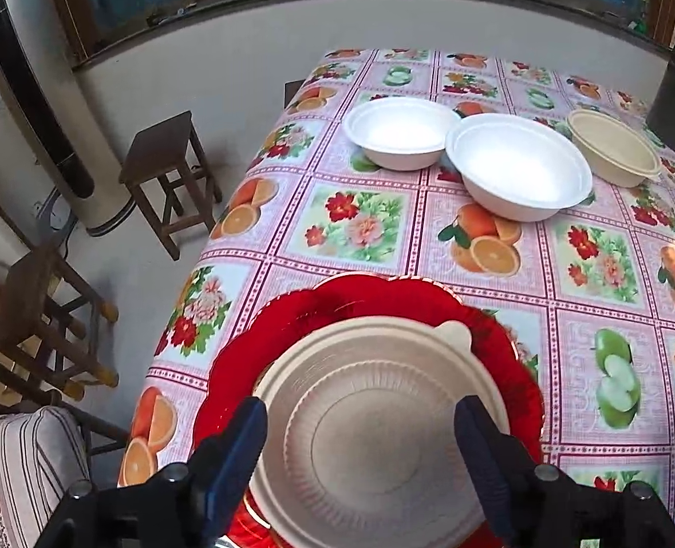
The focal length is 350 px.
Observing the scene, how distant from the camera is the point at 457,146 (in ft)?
1.045

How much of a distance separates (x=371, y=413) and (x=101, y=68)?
6.429ft

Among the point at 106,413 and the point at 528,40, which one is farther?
the point at 106,413

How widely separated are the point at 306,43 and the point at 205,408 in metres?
1.402

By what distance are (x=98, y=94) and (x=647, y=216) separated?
2.151 metres

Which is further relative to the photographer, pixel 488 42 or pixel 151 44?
pixel 151 44

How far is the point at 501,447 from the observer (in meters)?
0.080

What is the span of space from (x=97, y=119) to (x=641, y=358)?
89.34 inches

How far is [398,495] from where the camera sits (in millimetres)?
178

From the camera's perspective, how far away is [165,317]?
123.7 centimetres

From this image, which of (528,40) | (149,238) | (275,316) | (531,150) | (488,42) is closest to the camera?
(275,316)

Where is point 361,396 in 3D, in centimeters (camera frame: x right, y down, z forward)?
(1.6, 8.1, 22.4)

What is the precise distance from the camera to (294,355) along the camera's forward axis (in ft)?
0.658

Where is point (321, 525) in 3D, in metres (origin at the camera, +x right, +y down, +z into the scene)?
(-0.011, 0.134, 0.154)

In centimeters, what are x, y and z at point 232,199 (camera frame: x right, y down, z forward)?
(-11.9, -8.6, 38.2)

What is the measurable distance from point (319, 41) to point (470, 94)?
0.966m

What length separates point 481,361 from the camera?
0.189m

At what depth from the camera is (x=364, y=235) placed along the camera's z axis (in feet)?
1.047

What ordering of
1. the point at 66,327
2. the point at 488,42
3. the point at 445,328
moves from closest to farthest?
the point at 445,328
the point at 488,42
the point at 66,327

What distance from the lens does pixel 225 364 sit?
0.209 meters

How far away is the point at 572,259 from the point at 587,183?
0.076m

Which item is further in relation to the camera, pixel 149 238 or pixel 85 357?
pixel 149 238

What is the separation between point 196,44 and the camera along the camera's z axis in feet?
3.904
